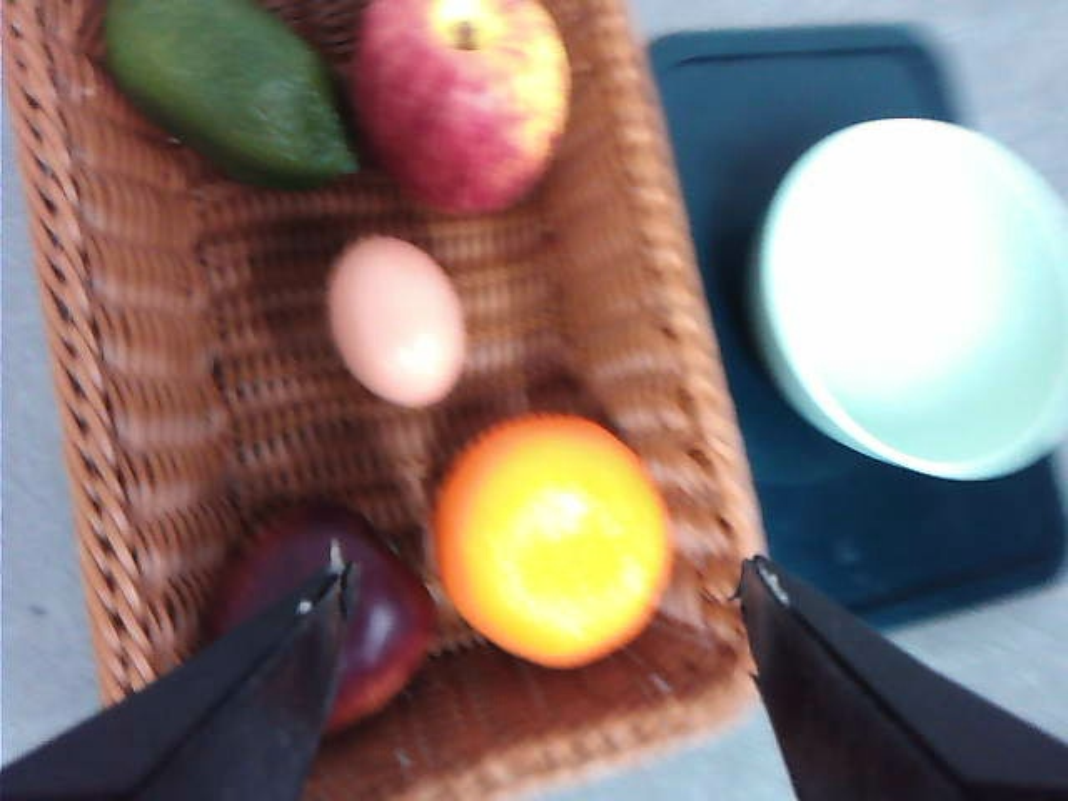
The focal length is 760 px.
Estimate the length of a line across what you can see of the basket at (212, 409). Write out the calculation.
Physical size ≈ 19.7 cm
Opposite edges: (63, 427), (710, 327)
Size in the image = √((710 - 63)² + (427 - 327)²) = 655 px
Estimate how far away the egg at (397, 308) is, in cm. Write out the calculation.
Physical size ≈ 5.6 cm
Opposite edges: (397, 239), (397, 403)
Size in the image = 403 - 239 = 164 px
Distance from the camera = focal length × physical size / size in the image = 760 × 5.6 / 164 = 26.0 cm
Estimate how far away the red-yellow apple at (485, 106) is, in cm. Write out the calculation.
Physical size ≈ 6.9 cm
Opposite edges: (357, 106), (566, 106)
Size in the image = 566 - 357 = 209 px
Distance from the camera = focal length × physical size / size in the image = 760 × 6.9 / 209 = 25.1 cm
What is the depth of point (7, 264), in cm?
26.9
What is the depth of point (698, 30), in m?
0.345
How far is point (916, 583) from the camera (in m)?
0.331
